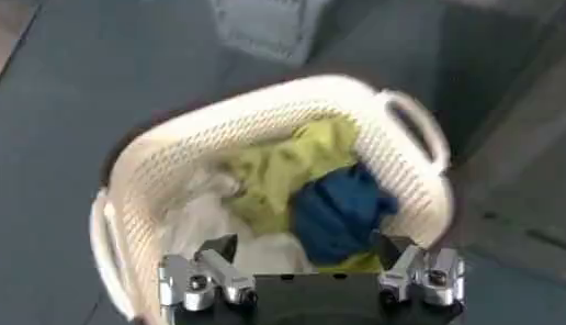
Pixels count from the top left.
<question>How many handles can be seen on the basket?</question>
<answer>The basket has two handles.</answer>
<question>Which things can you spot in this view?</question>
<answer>I can see a basket, some pieces of fabric, a gripper, a dark floor and a grey object near the top edge.</answer>
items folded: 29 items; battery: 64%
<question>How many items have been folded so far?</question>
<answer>So far, 29 items have been folded.</answer>
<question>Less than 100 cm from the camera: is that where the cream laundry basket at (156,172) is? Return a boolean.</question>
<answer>True</answer>
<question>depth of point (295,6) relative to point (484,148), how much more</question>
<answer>About 19.9 cm</answer>
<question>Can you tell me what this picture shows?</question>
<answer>It is a slightly blurry view from above of a cream basket holding yellow-green, blue and white fabric, with a gripper at the bottom edge.</answer>
